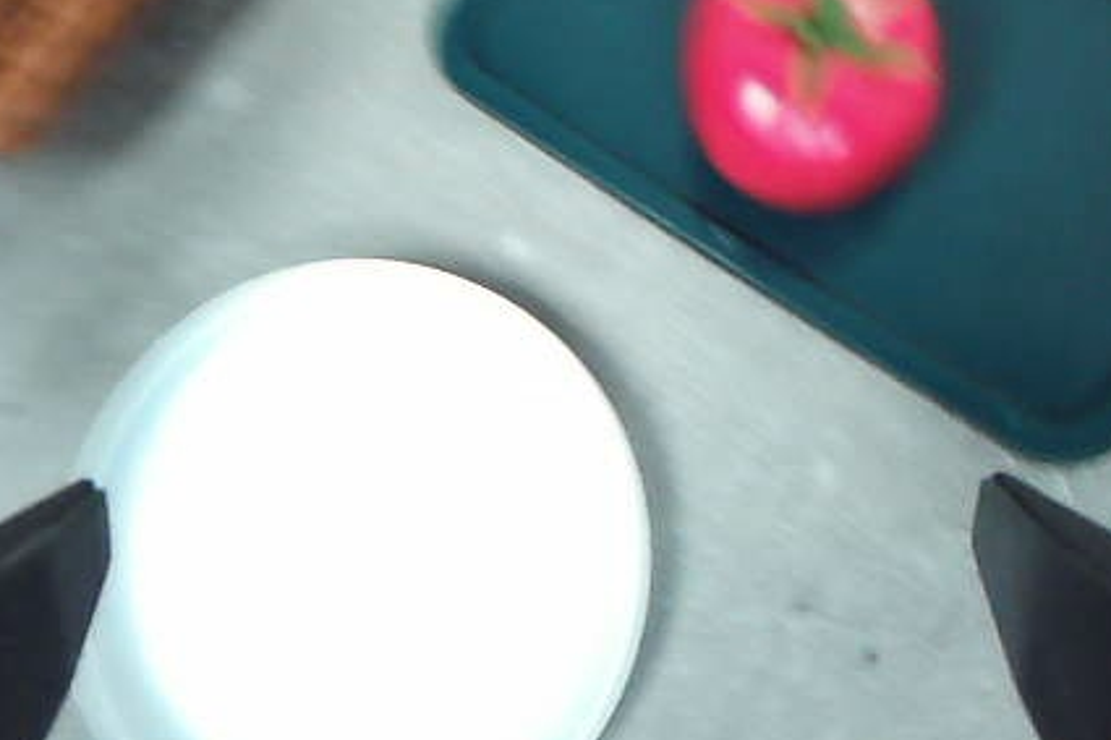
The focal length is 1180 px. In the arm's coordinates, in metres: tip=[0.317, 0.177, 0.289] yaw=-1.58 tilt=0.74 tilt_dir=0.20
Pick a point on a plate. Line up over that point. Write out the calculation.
Plate: pixel (367, 634)
Going straight down, the gripper lands at: (690, 613)
Offset right in the picture ~ -0.103 m
Offset up in the picture ~ -0.007 m
Picture right, in the arm's axes = (cos(yaw), sin(yaw)) = (cos(-1.58), sin(-1.58)) = (-0.009, -1.000)
Picture up, in the arm's axes = (-sin(yaw), cos(yaw)) = (1.000, -0.009)
Move = offset right * picture right + offset up * picture up = -0.103 * (-0.009, -1.000) + (-0.007) * (1.000, -0.009) = (-0.006, 0.103) m
Goal = tip + move = (0.317, 0.177) + (-0.006, 0.103) = (0.311, 0.280) m
Length of the move = sqrt((-0.006)**2 + 0.103**2) = 0.103 m
Lined up before the move (within 0.02 m)? 0.103 >= 0.02, so no
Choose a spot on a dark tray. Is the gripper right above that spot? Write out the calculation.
Dark tray: pixel (1033, 275)
Going straight down, the gripper lands at: (690, 613)
Offset right in the picture ~ 0.112 m
Offset up in the picture ~ 0.103 m
Picture right, in the arm's axes = (cos(yaw), sin(yaw)) = (cos(-1.58), sin(-1.58)) = (-0.009, -1.000)
Picture up, in the arm's axes = (-sin(yaw), cos(yaw)) = (1.000, -0.009)
Move = offset right * picture right + offset up * picture up = 0.112 * (-0.009, -1.000) + 0.103 * (1.000, -0.009) = (0.102, -0.113) m
Goal = tip + move = (0.317, 0.177) + (0.102, -0.113) = (0.419, 0.064) m
Length of the move = sqrt(0.102**2 + (-0.113)**2) = 0.152 m
Lined up (within 0.02 m)? 0.152 >= 0.02, so no
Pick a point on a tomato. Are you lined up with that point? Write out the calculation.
Tomato: pixel (814, 45)
Going straight down, the gripper lands at: (690, 613)
Offset right in the picture ~ 0.045 m
Offset up in the picture ~ 0.151 m
Picture right, in the arm's axes = (cos(yaw), sin(yaw)) = (cos(-1.58), sin(-1.58)) = (-0.009, -1.000)
Picture up, in the arm's axes = (-sin(yaw), cos(yaw)) = (1.000, -0.009)
Move = offset right * picture right + offset up * picture up = 0.045 * (-0.009, -1.000) + 0.151 * (1.000, -0.009) = (0.151, -0.046) m
Goal = tip + move = (0.317, 0.177) + (0.151, -0.046) = (0.468, 0.131) m
Length of the move = sqrt(0.151**2 + (-0.046)**2) = 0.158 m
Lined up (within 0.02 m)? 0.158 >= 0.02, so no
